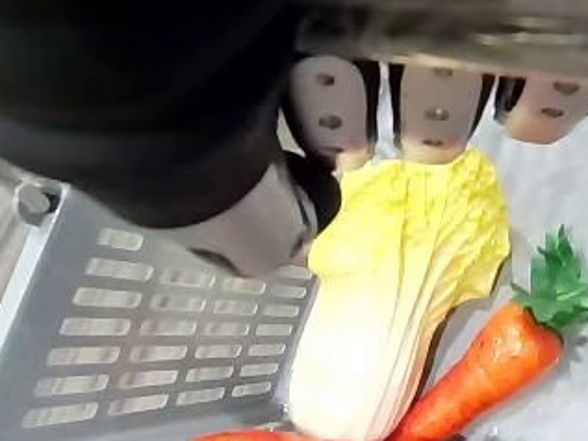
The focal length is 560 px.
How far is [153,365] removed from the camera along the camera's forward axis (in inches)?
13.14

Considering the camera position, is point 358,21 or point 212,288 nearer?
point 358,21

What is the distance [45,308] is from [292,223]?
0.220 meters

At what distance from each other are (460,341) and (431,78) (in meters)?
0.290

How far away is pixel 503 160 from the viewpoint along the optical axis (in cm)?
36.3

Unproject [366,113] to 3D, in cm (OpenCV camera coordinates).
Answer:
(1.3, -1.9, 9.5)

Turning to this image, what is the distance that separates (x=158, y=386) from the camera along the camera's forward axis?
33.7 centimetres

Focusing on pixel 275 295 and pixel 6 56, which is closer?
pixel 6 56

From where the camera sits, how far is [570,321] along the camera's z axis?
30.2cm

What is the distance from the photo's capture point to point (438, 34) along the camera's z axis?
0.197ft

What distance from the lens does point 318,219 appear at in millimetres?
115

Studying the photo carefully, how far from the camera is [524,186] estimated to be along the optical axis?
0.351m

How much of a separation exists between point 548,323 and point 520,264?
0.150 feet

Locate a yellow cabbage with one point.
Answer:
[383,295]

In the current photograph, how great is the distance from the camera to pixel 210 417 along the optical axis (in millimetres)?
362

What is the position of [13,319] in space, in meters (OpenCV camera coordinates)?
(-0.127, 0.045, 0.272)

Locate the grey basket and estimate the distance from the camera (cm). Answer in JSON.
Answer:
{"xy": [121, 314], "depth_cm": 31.4}

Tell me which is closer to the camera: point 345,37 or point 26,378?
point 345,37

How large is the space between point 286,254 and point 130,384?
0.815 feet
